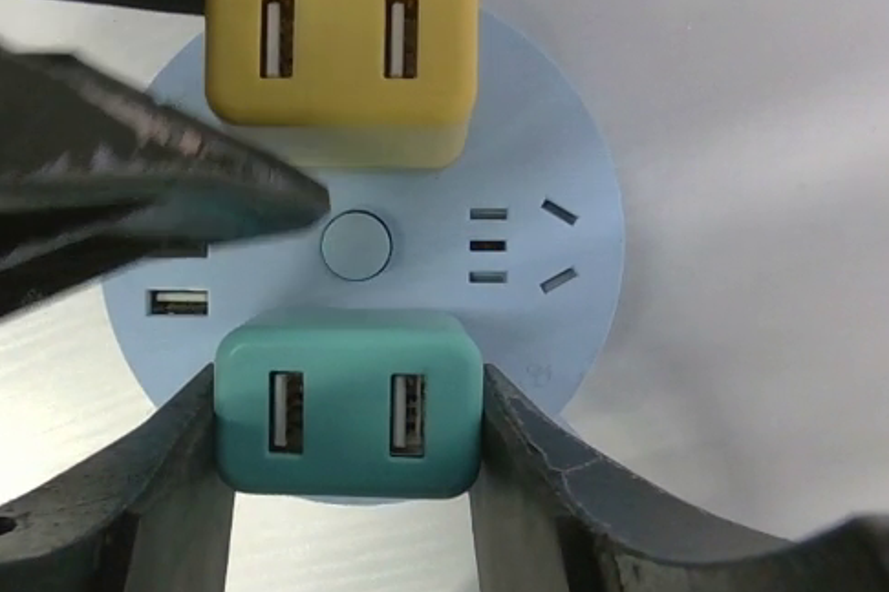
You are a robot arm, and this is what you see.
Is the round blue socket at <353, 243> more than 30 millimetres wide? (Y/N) N.
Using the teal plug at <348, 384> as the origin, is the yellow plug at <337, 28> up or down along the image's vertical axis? Up.
